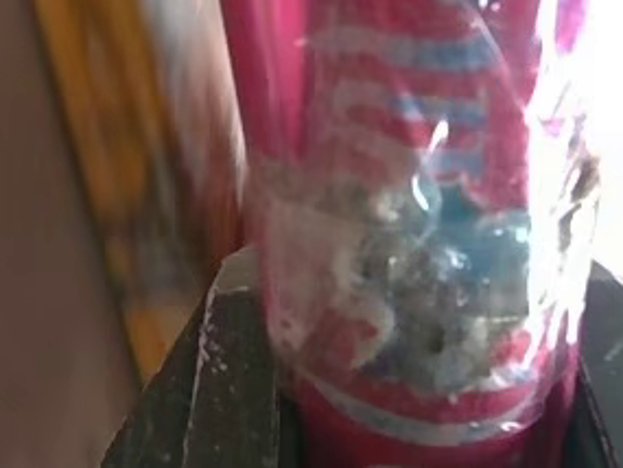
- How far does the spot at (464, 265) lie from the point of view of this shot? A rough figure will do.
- That's 2 in.
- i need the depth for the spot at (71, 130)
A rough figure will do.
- Somewhere near 5 in.
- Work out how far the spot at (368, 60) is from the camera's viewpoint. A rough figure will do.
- Close to 2 in.
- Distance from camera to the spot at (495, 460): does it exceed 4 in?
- no
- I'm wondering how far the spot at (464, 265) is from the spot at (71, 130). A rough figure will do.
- Straight line: 4 in.
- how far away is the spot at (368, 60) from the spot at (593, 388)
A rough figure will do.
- Approximately 1 in.
